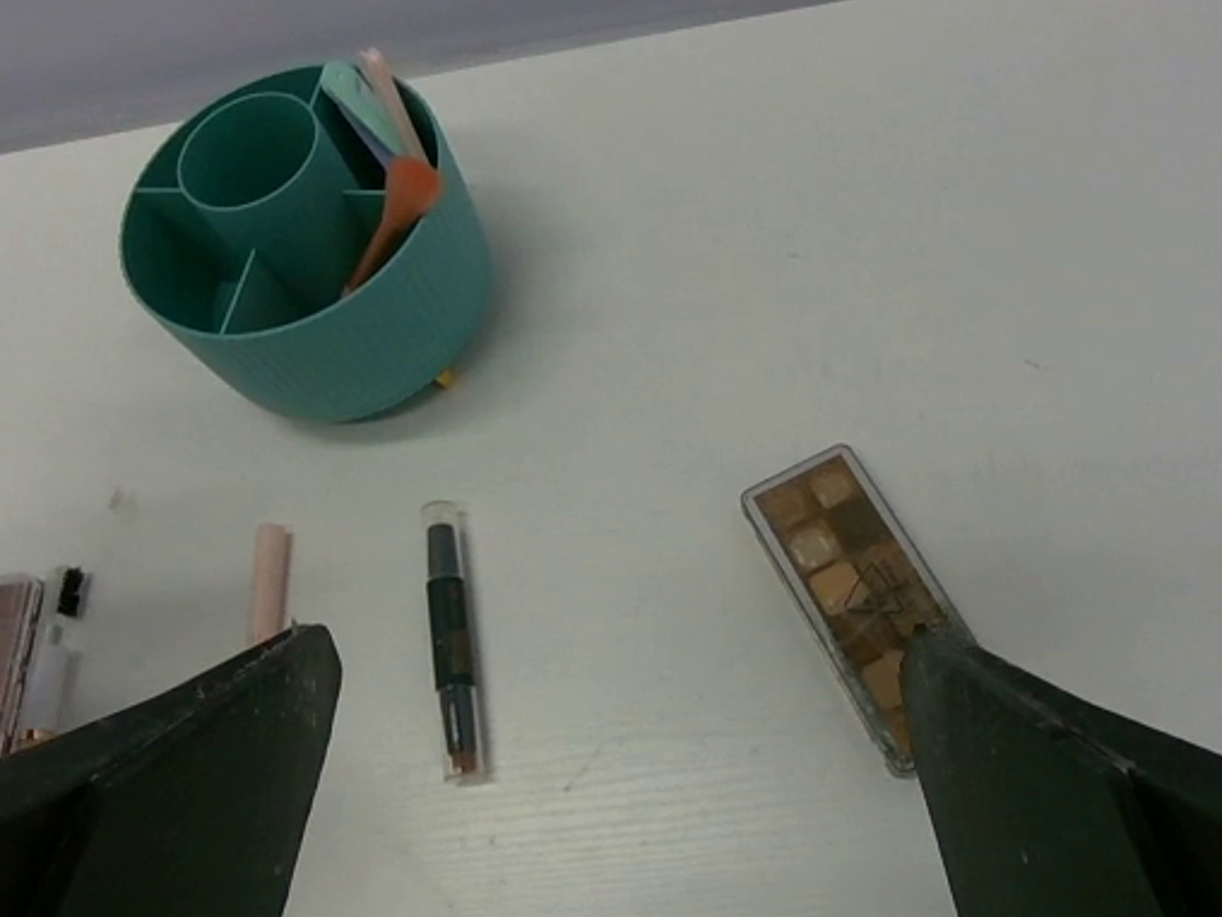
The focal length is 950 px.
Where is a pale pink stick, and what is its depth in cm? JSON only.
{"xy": [270, 564], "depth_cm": 43.3}
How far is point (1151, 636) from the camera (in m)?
0.355
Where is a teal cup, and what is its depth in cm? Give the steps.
Position in the image: (253, 210)
Endpoints: (230, 97), (386, 409)
Size in the image = √((386 − 230)² + (409 − 97)²) = 349 px
Actual size ≈ 14.4 cm
Depth = focal length × actual size / size in the image = 950 × 14.4 / 349 = 39.2 cm
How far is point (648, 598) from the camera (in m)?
0.400
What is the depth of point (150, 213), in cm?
42.6
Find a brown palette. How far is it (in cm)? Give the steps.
Position in the image: (847, 564)
Endpoints: (820, 636), (929, 575)
Size in the image = √((929 − 820)² + (636 − 575)²) = 125 px
Actual size ≈ 5.0 cm
Depth = focal length × actual size / size in the image = 950 × 5.0 / 125 = 38.0 cm
